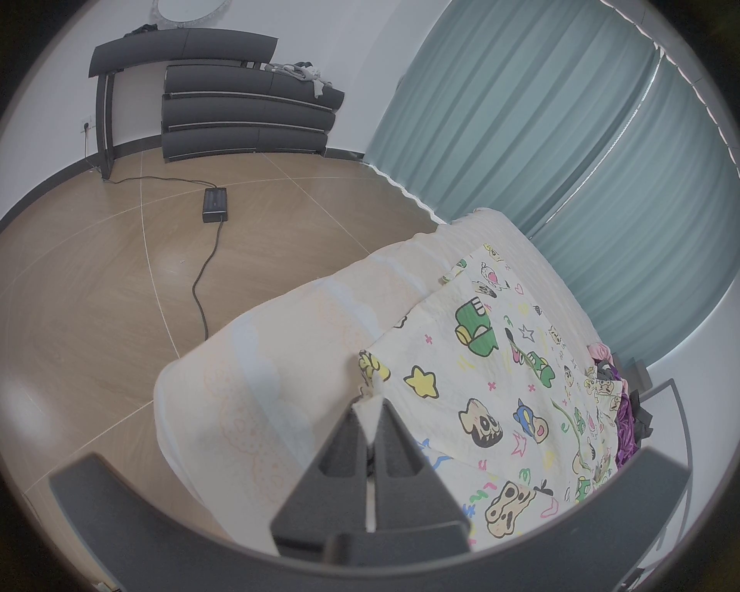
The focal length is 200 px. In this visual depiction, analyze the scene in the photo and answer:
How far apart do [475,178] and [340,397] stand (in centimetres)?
174.8

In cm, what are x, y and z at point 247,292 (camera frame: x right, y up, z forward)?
(-36.8, 1.1, 54.7)

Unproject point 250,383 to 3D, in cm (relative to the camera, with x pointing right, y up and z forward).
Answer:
(-5.8, -4.3, 8.5)

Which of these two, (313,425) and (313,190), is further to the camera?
(313,190)

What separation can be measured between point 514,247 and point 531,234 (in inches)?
37.00

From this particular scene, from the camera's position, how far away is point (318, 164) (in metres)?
1.334

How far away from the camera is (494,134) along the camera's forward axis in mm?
1057

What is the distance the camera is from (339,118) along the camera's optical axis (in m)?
1.283

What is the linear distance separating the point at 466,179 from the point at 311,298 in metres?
1.714

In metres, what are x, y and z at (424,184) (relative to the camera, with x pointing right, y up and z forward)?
(0.483, 0.984, 1.579)

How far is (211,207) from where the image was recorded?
604 millimetres

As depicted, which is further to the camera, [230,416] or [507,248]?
[507,248]

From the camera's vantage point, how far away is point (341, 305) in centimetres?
14.2

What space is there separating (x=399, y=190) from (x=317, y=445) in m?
1.976

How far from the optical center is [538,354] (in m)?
0.209

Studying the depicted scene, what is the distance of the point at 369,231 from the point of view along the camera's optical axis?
1037 millimetres

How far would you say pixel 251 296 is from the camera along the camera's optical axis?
548 mm

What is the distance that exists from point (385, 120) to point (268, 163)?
1163 millimetres

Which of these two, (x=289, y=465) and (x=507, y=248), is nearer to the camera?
(x=289, y=465)

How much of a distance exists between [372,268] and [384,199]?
1410 mm

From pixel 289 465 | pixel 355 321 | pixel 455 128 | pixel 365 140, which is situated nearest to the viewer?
pixel 289 465

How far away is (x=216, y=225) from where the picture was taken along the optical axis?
2.046 ft

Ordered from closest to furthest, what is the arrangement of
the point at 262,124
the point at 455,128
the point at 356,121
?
the point at 262,124 → the point at 455,128 → the point at 356,121
